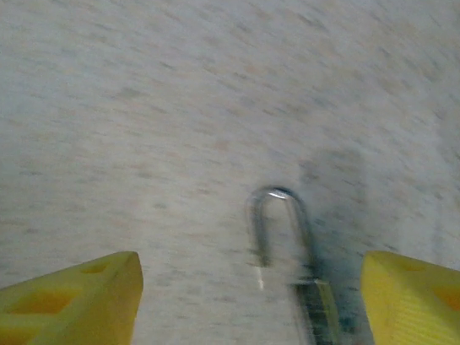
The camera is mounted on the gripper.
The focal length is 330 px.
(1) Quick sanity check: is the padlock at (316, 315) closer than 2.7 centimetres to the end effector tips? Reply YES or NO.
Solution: NO
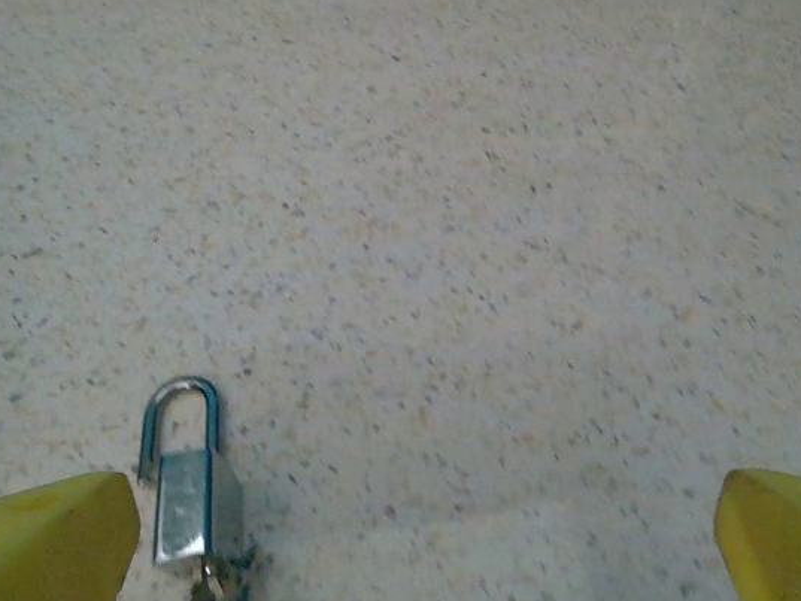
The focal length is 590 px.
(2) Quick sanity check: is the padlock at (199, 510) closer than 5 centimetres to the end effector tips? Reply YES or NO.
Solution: NO
